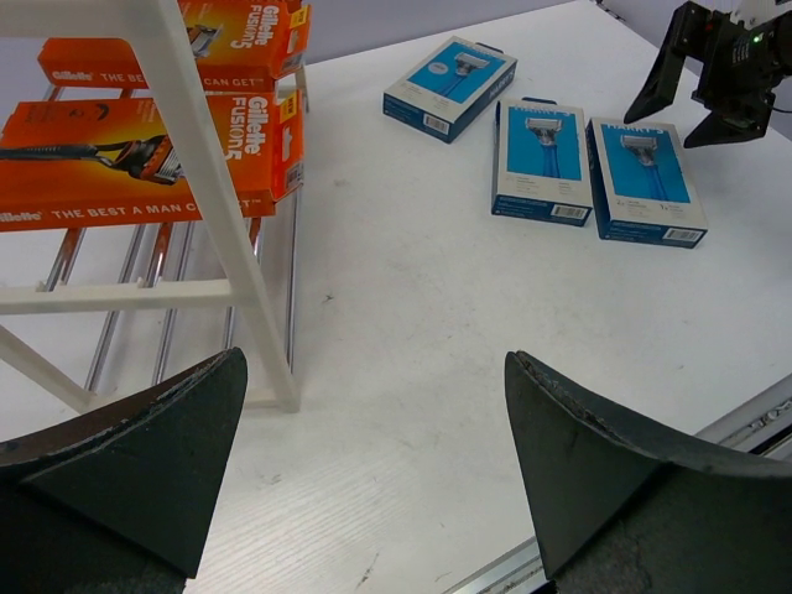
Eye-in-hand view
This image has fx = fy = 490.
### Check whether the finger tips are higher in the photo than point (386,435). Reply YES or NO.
YES

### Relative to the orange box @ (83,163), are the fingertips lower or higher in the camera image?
lower

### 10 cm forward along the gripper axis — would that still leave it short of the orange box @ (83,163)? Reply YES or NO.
YES

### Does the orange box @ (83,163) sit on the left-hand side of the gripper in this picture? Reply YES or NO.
YES

